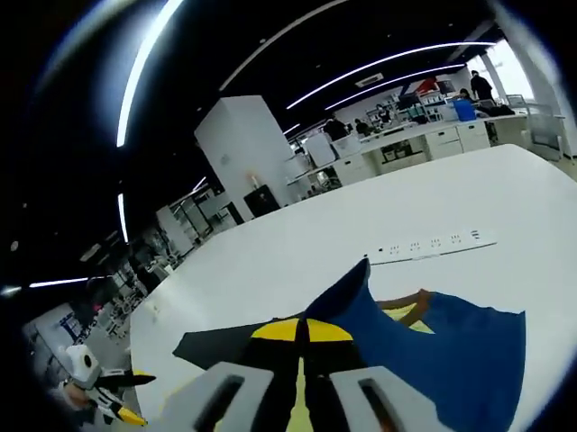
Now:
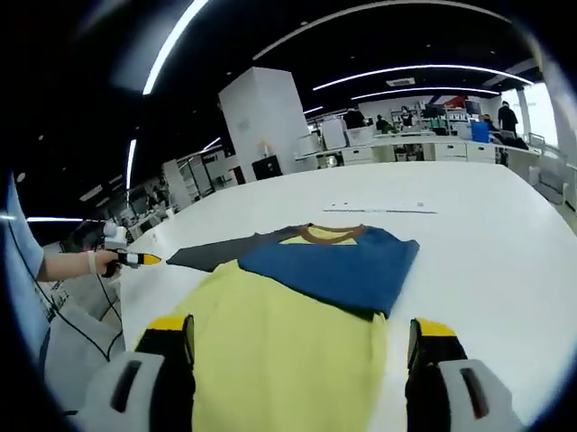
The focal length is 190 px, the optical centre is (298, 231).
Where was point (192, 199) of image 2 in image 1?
[193, 242]
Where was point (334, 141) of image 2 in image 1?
[323, 157]
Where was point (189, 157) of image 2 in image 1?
[181, 201]
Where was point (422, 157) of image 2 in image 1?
[410, 151]
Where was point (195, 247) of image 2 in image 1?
[205, 333]
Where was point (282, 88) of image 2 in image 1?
[256, 113]
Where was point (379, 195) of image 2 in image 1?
[416, 227]
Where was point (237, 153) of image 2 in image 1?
[226, 189]
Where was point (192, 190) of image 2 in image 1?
[191, 233]
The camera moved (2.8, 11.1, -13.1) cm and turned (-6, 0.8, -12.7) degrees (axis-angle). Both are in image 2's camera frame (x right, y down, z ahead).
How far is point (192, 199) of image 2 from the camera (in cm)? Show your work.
Same point in image 1: (193, 242)
Lens distortion: too large to triangulate
Estimated depth ~ 518.6 cm
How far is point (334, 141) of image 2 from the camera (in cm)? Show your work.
Same point in image 1: (323, 157)
Lens distortion: too large to triangulate
Estimated depth ~ 220.4 cm
